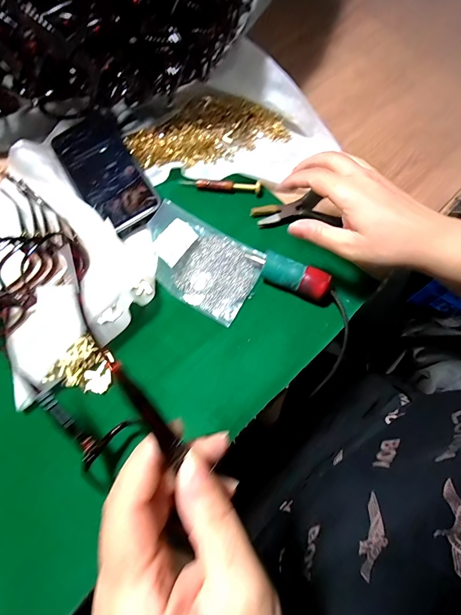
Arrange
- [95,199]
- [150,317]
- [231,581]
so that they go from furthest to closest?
[95,199], [150,317], [231,581]

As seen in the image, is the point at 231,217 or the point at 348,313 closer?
the point at 348,313

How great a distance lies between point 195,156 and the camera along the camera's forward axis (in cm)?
39.5

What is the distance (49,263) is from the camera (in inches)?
12.58

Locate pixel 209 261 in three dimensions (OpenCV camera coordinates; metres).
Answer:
(-0.022, -0.050, 0.347)

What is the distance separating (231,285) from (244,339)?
0.059m

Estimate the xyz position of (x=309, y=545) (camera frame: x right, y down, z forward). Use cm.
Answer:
(6.5, 19.7, 26.6)

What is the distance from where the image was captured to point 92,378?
0.986ft

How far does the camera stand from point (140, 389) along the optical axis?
0.967 feet

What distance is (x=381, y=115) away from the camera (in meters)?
0.445

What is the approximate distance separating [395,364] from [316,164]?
0.715 meters

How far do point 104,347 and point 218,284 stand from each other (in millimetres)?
129

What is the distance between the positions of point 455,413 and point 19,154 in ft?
1.743

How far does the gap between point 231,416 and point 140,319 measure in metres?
0.130

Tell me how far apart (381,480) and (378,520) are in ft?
0.114

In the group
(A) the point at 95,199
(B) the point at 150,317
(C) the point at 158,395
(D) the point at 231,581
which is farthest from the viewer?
(A) the point at 95,199

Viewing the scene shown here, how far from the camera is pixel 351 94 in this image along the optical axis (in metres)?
0.467

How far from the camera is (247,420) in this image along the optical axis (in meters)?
0.287

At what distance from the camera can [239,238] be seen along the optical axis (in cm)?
40.3

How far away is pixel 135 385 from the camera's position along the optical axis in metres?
0.297

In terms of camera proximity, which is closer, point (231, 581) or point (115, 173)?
point (231, 581)

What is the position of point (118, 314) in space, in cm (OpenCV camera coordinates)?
(-11.3, 0.7, 32.6)

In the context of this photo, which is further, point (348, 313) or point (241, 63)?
point (241, 63)
